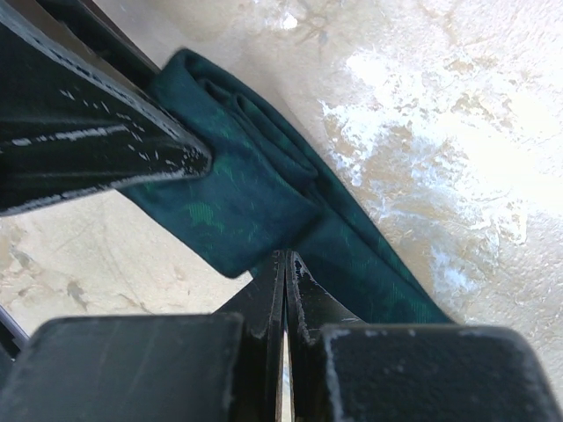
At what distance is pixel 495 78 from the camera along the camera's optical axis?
13.5 cm

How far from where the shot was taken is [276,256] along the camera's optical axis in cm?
13.5

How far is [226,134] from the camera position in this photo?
0.437 feet

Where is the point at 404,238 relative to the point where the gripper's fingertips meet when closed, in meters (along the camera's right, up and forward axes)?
(0.054, 0.008, 0.007)

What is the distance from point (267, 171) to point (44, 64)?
0.077m

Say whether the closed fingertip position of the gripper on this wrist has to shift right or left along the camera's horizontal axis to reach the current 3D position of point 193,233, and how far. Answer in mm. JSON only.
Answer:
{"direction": "left", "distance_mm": 40}

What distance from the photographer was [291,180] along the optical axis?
0.471 feet

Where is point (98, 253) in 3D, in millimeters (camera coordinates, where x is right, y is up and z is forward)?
(-127, -25, 230)

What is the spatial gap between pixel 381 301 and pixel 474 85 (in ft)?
0.321

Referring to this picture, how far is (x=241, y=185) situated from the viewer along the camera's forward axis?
14.0cm

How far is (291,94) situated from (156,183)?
7.5 cm

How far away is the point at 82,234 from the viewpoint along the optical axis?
232 mm

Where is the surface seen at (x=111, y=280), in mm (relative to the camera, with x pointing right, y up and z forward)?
(-118, -43, 229)

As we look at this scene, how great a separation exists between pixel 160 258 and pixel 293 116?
11.8 cm

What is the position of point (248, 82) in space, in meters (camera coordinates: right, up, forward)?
(-0.020, 0.067, 0.172)

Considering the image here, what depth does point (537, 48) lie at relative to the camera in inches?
5.08

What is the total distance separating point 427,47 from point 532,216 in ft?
0.265

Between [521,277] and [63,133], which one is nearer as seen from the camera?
[63,133]

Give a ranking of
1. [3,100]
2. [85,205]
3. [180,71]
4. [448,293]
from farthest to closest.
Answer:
1. [85,205]
2. [448,293]
3. [180,71]
4. [3,100]

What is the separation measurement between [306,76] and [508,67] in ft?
0.271

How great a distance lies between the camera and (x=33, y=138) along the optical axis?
0.334 feet

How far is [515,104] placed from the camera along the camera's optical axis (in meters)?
0.134

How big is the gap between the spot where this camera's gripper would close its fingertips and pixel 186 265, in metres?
0.081

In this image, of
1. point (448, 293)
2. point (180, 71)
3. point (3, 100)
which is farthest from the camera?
point (448, 293)

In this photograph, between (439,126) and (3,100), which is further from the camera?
(439,126)

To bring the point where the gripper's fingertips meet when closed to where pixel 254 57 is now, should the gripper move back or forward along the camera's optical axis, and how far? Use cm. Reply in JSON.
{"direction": "forward", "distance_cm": 2.0}
